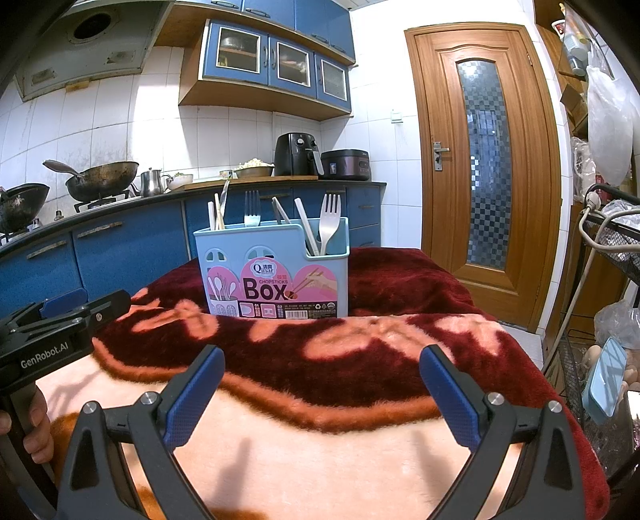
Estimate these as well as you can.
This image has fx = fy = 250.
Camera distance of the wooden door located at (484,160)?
Approximately 40.3 inches

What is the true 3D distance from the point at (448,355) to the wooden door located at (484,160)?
Approximately 53.4 inches

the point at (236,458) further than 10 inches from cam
Nope

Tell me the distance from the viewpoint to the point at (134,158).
Approximately 31.8 inches

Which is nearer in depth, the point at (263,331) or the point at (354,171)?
The point at (263,331)

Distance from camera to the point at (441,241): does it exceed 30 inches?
Yep

